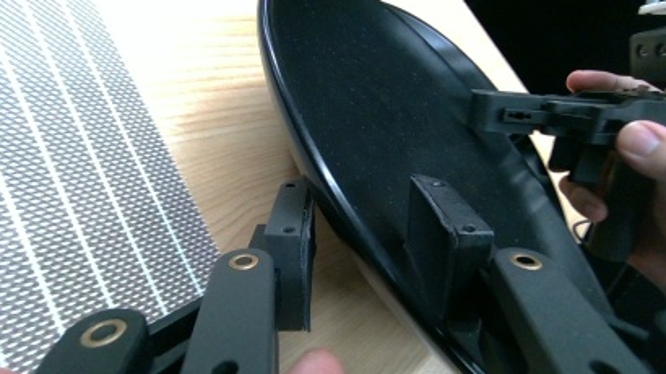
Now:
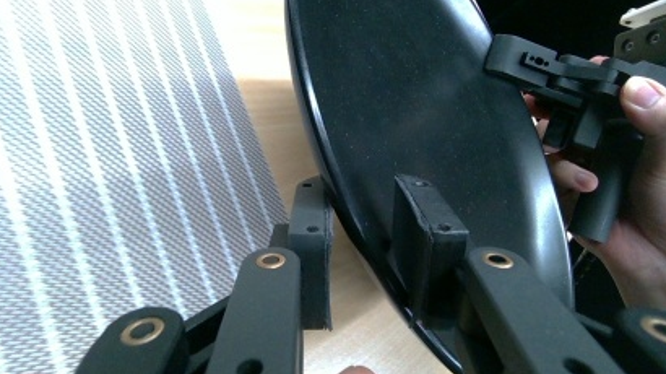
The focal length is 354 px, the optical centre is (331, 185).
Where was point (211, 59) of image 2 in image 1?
[94, 56]
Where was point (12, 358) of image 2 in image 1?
out of view
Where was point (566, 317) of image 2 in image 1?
on the gripper
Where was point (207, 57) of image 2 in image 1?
[86, 54]
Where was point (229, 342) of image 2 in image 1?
on the gripper
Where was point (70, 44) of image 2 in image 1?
out of view
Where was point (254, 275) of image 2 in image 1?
on the gripper
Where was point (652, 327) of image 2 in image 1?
on the gripper
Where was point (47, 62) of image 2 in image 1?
out of view
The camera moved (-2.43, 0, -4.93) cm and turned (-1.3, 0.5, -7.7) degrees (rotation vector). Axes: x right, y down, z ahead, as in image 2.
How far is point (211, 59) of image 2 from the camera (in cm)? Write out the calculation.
Match in image 1: (94, 56)
Lens distortion: small
Corrected for the turn = (94, 56) rotated by (1.3, -0.5, 7.7) degrees = (108, 15)
Disparity in x = 108 − 211 = -103 px
Pixels from centre = 108 − 331 = -223 px
Depth = (focal length × move right − pixels from centre × move ahead) ÷ disparity = (354 × (-2.43) − (-223) × (-4.93)) ÷ (-103) = (-860.22 − 1099.39) ÷ (-103) = -1959.61 ÷ (-103) = 19.0 cm
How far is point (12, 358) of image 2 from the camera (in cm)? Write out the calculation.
Match in image 1: out of view, so can't triangulate
Depth ≈ 10.4 cm
